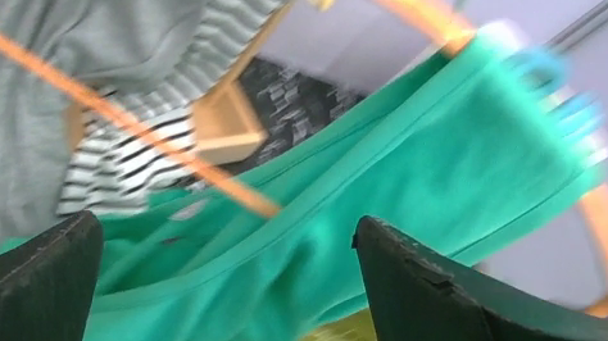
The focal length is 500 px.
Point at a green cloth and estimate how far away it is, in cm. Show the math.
Location: (339, 221)
Opposite edges: (267, 163), (343, 315)
Size in pixels = √((343 − 267)² + (315 − 163)²) = 170 px
Real size ≈ 7.9 cm
Distance = focal length × real size / size in pixels = 500 × 7.9 / 170 = 23.2 cm
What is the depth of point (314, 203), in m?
0.20
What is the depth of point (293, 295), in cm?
23.2
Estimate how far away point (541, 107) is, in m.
0.17
